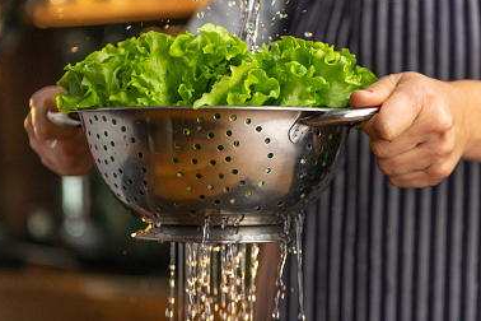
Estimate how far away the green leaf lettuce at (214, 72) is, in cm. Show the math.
Edge pixels: (57, 83), (376, 78)
Physical size ≈ 28.8 cm
Size in pixels = √((376 − 57)² + (83 − 78)²) = 319 px
Focal length ≈ 740 px
Depth = focal length × physical size ÷ size in pixels = 740 × 28.8 ÷ 319 = 66.8 cm
